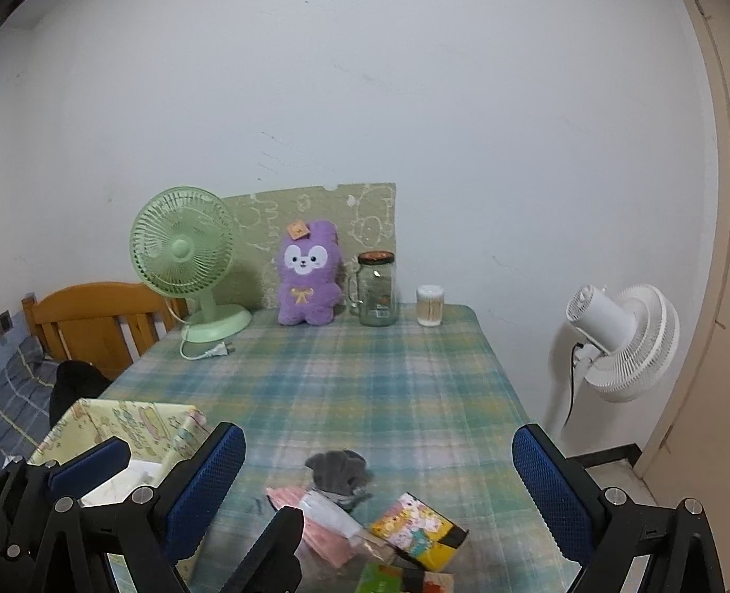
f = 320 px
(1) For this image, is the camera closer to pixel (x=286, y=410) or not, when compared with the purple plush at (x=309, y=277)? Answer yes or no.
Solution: Yes
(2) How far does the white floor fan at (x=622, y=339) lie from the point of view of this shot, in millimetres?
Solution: 531 millimeters
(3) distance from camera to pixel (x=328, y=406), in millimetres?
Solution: 419 millimeters
